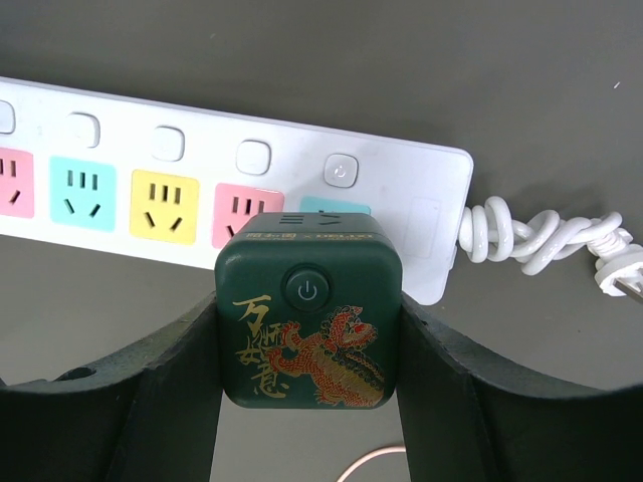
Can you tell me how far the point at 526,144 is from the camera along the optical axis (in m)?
0.204

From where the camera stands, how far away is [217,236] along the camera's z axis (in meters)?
0.193

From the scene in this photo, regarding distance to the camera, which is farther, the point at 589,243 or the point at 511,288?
the point at 511,288

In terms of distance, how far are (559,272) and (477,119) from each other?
9.8 cm

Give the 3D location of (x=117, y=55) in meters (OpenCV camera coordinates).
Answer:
(-0.107, -0.098, 0.203)

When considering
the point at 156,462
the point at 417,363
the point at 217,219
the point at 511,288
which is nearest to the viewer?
the point at 156,462

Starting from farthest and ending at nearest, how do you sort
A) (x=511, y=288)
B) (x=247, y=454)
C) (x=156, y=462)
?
(x=247, y=454), (x=511, y=288), (x=156, y=462)

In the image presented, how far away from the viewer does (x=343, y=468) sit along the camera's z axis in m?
0.257

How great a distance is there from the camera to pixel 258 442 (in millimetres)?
256

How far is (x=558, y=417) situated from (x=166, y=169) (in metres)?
0.182

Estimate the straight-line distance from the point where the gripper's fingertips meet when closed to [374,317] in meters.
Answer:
0.037

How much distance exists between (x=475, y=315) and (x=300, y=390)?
142 millimetres

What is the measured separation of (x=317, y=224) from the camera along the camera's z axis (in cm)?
13.9

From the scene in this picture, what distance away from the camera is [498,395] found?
0.196 ft

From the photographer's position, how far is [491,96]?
199 millimetres

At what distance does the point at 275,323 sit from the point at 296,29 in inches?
6.03

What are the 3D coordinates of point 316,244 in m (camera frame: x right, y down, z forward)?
(-0.001, 0.000, 0.116)

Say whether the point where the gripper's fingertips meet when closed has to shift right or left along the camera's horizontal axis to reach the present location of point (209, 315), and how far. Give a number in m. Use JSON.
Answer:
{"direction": "left", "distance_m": 0.029}

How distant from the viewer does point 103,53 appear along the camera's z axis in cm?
20.3

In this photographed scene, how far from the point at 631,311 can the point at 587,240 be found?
69mm

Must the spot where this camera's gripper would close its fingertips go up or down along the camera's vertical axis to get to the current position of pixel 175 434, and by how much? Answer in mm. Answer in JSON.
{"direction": "down", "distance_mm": 19}

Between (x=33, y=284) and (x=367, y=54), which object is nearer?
(x=367, y=54)

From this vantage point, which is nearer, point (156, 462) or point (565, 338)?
point (156, 462)

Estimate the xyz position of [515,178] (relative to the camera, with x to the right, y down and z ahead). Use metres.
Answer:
(0.104, -0.035, 0.208)

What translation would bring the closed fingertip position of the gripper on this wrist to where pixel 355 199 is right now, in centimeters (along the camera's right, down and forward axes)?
(2.0, -4.1, 3.7)

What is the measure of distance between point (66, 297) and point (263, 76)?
17.7 centimetres

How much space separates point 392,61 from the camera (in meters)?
0.198
